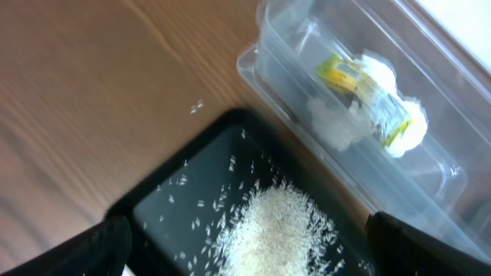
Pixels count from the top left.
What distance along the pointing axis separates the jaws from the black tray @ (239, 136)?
About 20.3 cm.
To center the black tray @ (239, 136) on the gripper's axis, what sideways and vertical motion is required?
Left: 0.9 cm, then down: 5.9 cm.
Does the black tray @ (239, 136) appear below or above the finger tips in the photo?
Above.
